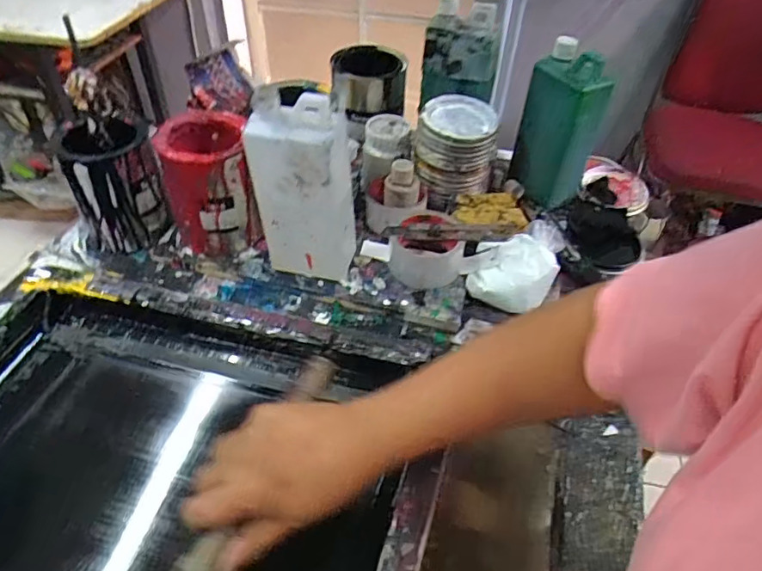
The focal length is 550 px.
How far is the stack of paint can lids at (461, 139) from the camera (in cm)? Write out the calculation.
Endpoints: (454, 94), (454, 196)
Actual size ≈ 13.7 cm
Size in the image = 196 - 94 = 102 px
Distance from the camera = focal length × actual size / size in the image = 550 × 13.7 / 102 = 73.9 cm
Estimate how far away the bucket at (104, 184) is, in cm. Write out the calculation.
Endpoints: (90, 117), (123, 253)
Actual size ≈ 17.6 cm
Size in the image = √((123 - 90)² + (253 - 117)²) = 140 px
Distance from the camera = focal length × actual size / size in the image = 550 × 17.6 / 140 = 69.1 cm
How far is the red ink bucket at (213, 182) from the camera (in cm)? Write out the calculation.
Endpoints: (195, 109), (217, 257)
Actual size ≈ 18.5 cm
Size in the image = √((217 - 195)² + (257 - 109)²) = 150 px
Distance from the camera = focal length × actual size / size in the image = 550 × 18.5 / 150 = 67.8 cm
